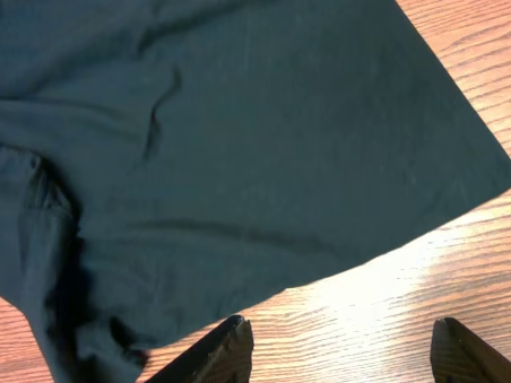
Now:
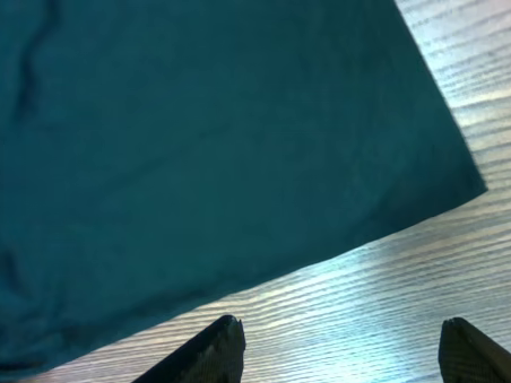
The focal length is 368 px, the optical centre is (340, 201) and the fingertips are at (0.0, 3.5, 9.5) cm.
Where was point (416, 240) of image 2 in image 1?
[437, 291]
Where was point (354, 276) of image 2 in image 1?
[384, 320]
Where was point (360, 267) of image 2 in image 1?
[389, 313]
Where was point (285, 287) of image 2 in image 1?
[324, 327]
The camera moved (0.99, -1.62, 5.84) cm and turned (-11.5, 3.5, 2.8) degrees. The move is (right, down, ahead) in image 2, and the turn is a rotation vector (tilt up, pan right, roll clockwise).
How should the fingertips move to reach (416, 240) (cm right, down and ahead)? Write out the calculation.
Same point in image 1: (437, 291)
Lens distortion: small
With the camera's turn undone = (437, 291) rotated by (11.5, -3.5, -2.8) degrees = (413, 211)
Disparity in y = 211 − 240 = -29 px
Pixels from centre = 211 − 201 = 10 px
Depth = (focal length × move down − pixels from centre × move ahead) ÷ disparity = (368 × (-1.62) − 10 × 5.84) ÷ (-29) = (-596.16 − 58.4) ÷ (-29) = -654.56 ÷ (-29) = 22.6 cm
Right of the camera = (x − centre x) × depth ÷ focal length = (416 − 340) × 22.6 ÷ 368 = 4.7 cm
Down from the camera = (y − centre y) × depth ÷ focal length = (240 − 201) × 22.6 ÷ 368 = 2.4 cm
From the fingertips = (right, down, depth) − fingertips = (4.7, 2.4, 22.6) − (0.0, 3.5, 9.5) = (4.7, -1.1, 13.1) cm
Would closing now pinch that exact spot? no
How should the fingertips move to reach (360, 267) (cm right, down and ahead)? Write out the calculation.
Same point in image 1: (389, 313)
Lens distortion: small
With the camera's turn undone = (389, 313) rotated by (11.5, -3.5, -2.8) degrees = (368, 234)
Disparity in y = 234 − 267 = -33 px
Pixels from centre = 234 − 201 = 33 px
Depth = (focal length × move down − pixels from centre × move ahead) ÷ disparity = (368 × (-1.62) − 33 × 5.84) ÷ (-33) = (-596.16 − 192.72) ÷ (-33) = -788.88 ÷ (-33) = 23.9 cm
Right of the camera = (x − centre x) × depth ÷ focal length = (360 − 340) × 23.9 ÷ 368 = 1.3 cm
Down from the camera = (y − centre y) × depth ÷ focal length = (267 − 201) × 23.9 ÷ 368 = 4.3 cm
From the fingertips = (right, down, depth) − fingertips = (1.3, 4.3, 23.9) − (0.0, 3.5, 9.5) = (1.3, 0.8, 14.4) cm
Would closing now pinch that exact spot? no
